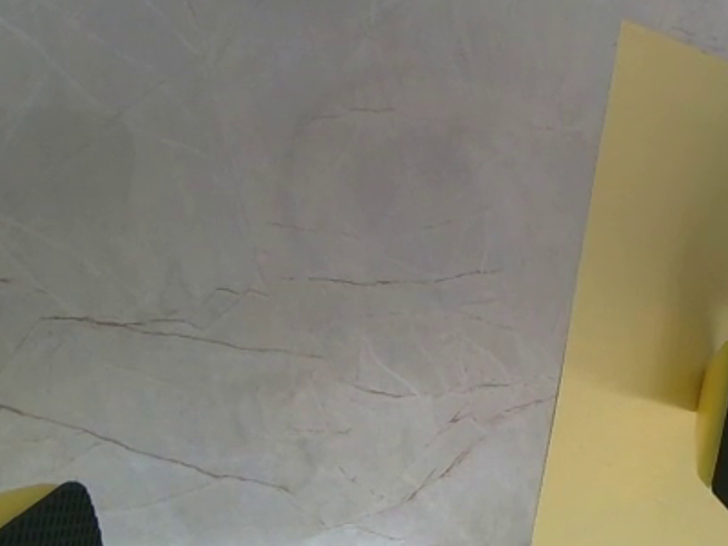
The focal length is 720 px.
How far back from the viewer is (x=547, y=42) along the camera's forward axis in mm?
155

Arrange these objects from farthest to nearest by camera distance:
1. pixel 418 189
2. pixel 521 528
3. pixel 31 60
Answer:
pixel 521 528 > pixel 418 189 > pixel 31 60

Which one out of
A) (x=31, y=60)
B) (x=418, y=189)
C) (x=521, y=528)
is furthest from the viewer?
(x=521, y=528)

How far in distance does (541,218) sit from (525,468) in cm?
5.9

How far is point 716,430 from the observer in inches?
6.35

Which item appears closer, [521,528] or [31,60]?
[31,60]

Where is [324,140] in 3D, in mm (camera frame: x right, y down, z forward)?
(-7, -26, 138)

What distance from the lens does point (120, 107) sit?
0.405 feet

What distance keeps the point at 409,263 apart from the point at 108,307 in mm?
58

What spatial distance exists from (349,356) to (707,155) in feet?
0.36

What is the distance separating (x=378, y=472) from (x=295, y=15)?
3.65 inches

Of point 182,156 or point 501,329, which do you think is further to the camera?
point 501,329

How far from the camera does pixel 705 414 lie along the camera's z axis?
0.17 meters

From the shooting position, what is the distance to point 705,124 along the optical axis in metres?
0.18

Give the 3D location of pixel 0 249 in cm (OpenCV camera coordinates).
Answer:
(-5.8, -0.4, 11.9)

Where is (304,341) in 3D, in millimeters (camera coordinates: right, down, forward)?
(-11, 13, 141)

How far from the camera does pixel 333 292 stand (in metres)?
0.14

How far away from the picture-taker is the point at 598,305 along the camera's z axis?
0.17m

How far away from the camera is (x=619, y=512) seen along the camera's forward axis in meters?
0.18

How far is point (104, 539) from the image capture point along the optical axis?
131 millimetres

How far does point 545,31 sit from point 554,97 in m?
0.01

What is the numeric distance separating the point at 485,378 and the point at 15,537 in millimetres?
101

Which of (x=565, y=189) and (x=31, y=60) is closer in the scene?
(x=31, y=60)
